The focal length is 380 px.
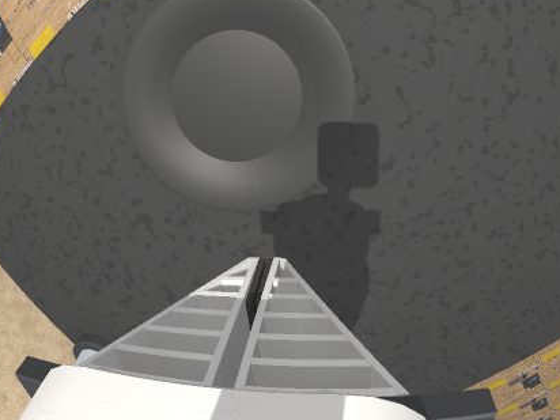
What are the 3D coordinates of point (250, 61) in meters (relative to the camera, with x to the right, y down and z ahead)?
(-0.028, -0.127, 0.313)

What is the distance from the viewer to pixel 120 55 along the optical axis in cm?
32.2

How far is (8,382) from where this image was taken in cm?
43.5

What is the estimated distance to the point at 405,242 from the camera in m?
0.385

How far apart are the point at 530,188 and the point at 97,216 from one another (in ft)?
1.580

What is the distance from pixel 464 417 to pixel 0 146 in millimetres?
506

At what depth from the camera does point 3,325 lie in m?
0.478

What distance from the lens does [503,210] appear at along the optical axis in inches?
14.06

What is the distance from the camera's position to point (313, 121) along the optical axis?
32.7 cm

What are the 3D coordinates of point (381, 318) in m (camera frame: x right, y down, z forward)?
(0.120, 0.133, 0.435)

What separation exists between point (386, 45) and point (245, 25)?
123 mm

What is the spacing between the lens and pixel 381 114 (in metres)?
0.327

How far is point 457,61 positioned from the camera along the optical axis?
29.6 centimetres

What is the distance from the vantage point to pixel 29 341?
50.6cm

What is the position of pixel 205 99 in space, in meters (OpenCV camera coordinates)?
(-0.069, -0.098, 0.332)
